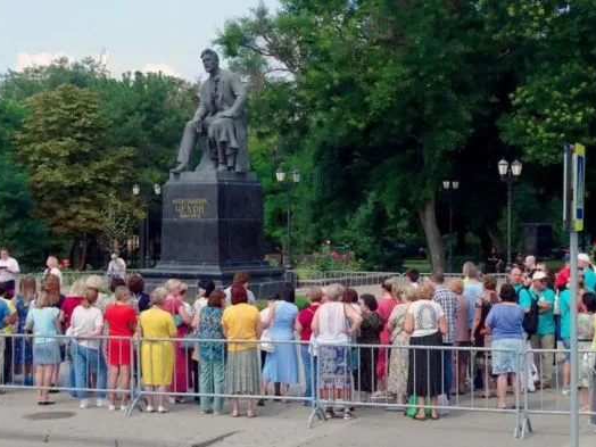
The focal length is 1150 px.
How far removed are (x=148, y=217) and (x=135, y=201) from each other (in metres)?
7.31

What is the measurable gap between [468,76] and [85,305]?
32261 mm

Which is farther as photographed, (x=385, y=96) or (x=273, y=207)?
(x=273, y=207)

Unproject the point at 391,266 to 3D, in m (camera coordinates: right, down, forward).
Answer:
(4.71, 2.17, 58.13)

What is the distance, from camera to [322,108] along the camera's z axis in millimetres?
46370

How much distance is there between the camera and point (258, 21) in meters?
50.9

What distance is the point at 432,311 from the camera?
46.0 feet

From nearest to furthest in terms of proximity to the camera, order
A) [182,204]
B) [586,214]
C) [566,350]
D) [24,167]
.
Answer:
[566,350]
[182,204]
[586,214]
[24,167]

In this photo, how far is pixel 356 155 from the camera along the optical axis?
51714mm

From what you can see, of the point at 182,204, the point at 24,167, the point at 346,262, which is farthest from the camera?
the point at 24,167

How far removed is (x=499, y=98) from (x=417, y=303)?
3582 centimetres

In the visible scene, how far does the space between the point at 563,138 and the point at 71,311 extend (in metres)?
29.2

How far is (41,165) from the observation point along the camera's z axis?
6474 centimetres

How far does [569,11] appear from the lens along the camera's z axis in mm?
44955

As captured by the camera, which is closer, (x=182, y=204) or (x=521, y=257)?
(x=182, y=204)

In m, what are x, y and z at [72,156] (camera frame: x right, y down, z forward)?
(-12.90, -3.84, 65.77)

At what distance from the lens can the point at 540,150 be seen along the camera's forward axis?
43.0 meters

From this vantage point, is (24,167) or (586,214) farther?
(24,167)

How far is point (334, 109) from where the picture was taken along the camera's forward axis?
4488 cm

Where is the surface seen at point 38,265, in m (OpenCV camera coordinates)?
(-13.99, 2.27, 61.91)

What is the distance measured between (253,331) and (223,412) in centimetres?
130

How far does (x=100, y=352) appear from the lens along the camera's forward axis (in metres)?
15.5

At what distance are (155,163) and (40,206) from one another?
9677mm
